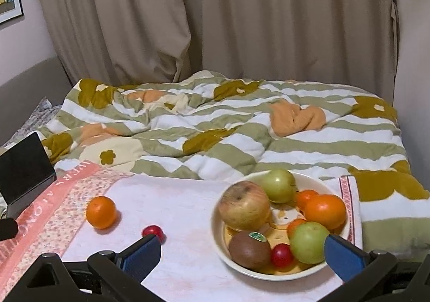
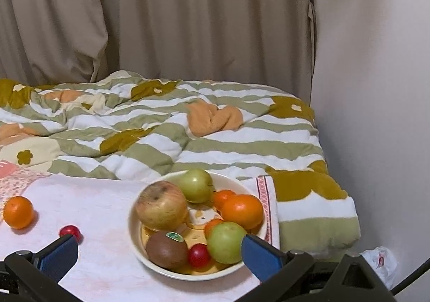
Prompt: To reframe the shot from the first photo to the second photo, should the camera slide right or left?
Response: Right.

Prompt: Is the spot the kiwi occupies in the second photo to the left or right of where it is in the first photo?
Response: Left.

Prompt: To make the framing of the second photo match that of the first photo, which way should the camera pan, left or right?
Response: Left.

